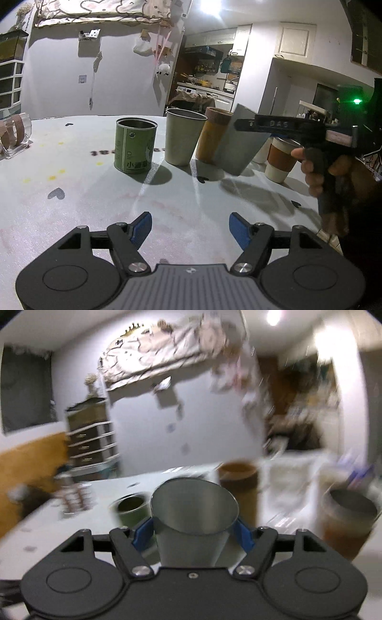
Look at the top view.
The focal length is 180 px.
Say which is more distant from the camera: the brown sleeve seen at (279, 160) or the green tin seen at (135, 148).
The brown sleeve is farther.

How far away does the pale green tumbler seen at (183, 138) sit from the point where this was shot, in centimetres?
34.2 centimetres or so.

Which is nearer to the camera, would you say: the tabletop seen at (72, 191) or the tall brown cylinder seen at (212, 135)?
The tabletop.

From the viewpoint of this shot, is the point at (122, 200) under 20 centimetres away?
nope

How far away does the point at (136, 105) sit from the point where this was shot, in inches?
Maybe 48.8 inches.

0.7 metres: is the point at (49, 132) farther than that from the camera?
nope

